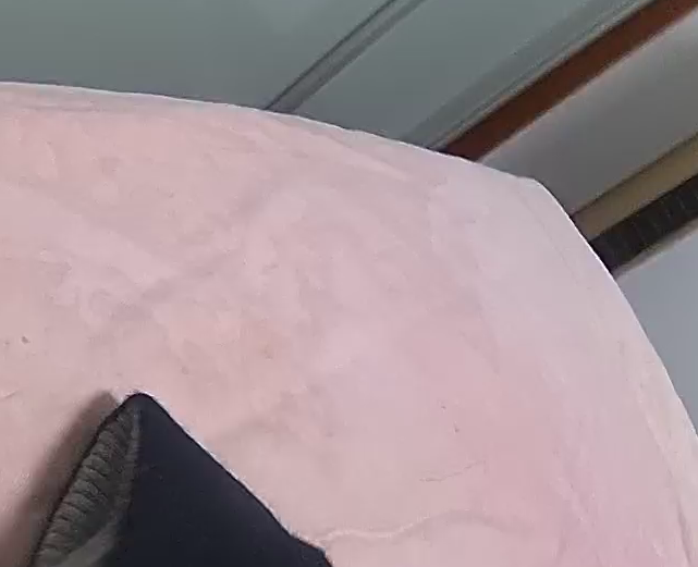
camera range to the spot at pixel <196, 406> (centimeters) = 23.4
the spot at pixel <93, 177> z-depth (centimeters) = 26.2
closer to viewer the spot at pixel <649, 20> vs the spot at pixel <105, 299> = spot at pixel <105, 299>
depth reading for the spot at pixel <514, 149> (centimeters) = 169.2
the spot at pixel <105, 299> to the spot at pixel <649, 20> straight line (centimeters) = 156.5
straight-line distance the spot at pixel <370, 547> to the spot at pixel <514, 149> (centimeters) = 152.6
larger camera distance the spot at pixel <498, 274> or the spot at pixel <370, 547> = spot at pixel <498, 274>
